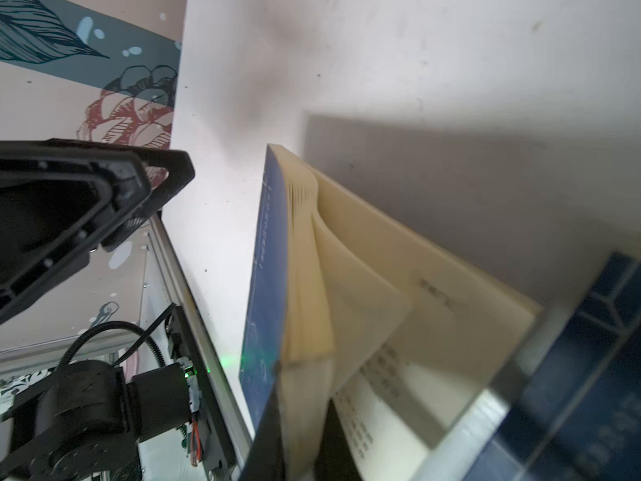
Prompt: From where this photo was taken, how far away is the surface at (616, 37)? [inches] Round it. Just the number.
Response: 3

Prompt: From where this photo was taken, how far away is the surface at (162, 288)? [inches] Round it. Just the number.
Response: 17

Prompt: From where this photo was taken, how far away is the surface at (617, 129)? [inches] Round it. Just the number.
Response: 3

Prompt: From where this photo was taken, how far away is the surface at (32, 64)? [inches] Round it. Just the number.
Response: 12

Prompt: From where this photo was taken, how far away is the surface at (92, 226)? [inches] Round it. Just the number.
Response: 4

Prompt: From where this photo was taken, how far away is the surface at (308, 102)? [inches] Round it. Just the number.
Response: 6

